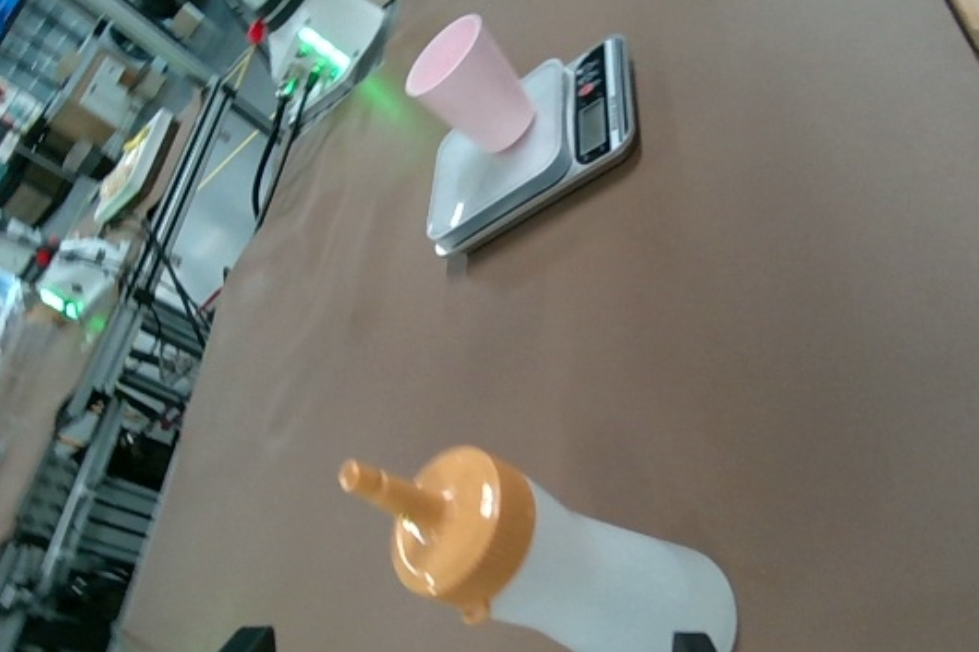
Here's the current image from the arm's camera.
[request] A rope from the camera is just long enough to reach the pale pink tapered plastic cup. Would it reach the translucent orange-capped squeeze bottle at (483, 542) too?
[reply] Yes.
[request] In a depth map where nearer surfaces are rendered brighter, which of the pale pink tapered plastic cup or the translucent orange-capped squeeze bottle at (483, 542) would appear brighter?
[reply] The translucent orange-capped squeeze bottle.
